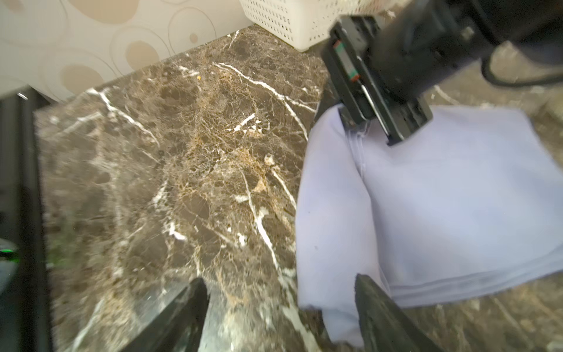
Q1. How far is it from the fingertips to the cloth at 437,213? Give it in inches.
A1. around 6.9 in

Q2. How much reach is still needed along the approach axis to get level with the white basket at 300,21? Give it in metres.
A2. around 0.310 m

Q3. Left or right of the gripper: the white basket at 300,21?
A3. right

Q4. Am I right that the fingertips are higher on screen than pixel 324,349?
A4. yes

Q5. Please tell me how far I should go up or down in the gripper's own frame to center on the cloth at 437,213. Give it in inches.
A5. down by 1.0 in

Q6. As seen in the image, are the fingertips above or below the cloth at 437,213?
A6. below

